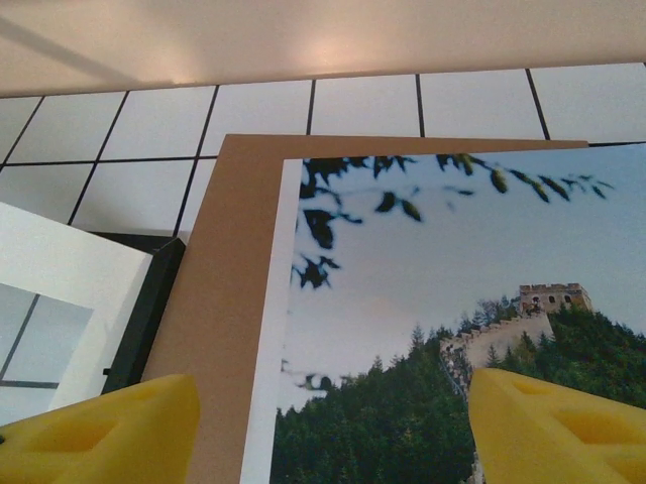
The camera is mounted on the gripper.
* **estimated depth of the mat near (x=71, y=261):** 0.27 m
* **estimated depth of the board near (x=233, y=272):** 0.29 m
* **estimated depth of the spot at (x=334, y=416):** 0.24 m
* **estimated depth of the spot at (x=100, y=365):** 0.27 m
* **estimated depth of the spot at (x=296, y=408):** 0.24 m
